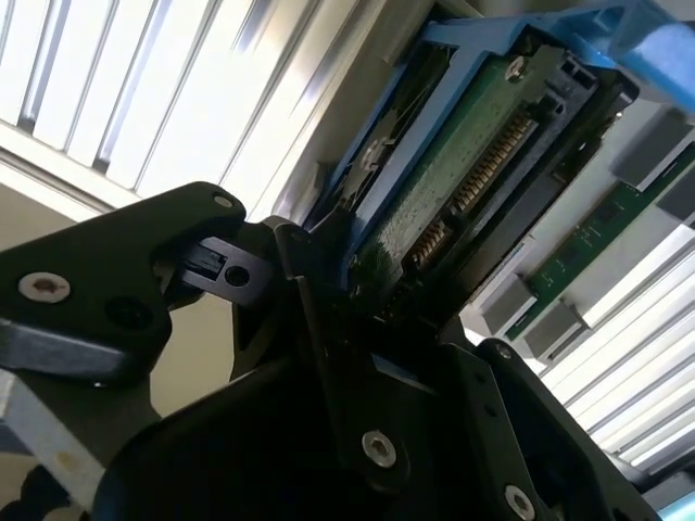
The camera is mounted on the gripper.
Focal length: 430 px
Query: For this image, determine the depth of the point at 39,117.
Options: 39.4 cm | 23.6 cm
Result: 23.6 cm
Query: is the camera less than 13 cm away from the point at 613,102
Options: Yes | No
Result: Yes
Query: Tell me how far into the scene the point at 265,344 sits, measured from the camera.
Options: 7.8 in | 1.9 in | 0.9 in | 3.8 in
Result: 3.8 in
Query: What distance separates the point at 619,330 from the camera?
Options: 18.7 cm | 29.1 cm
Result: 29.1 cm
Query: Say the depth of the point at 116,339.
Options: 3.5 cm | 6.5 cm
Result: 6.5 cm
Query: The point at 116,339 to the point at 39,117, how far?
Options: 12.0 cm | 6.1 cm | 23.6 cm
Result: 23.6 cm
